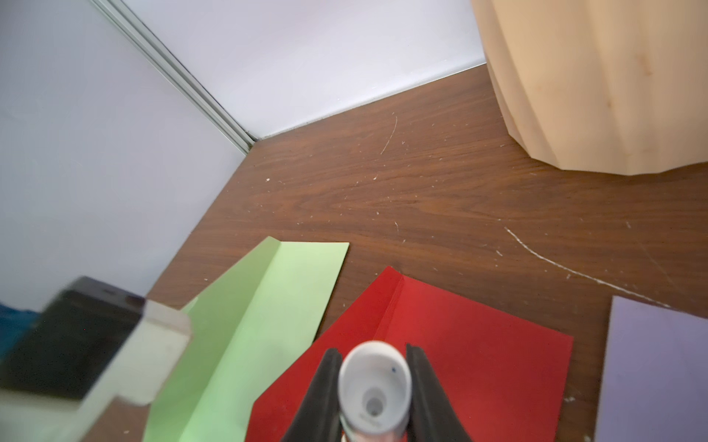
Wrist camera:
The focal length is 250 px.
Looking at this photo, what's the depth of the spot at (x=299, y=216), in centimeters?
35.6 cm

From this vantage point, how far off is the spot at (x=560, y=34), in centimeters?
12.5 cm

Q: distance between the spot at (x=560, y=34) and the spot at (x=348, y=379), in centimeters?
17.8 cm

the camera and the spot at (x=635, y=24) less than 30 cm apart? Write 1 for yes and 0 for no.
1

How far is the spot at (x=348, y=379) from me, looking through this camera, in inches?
2.7 in

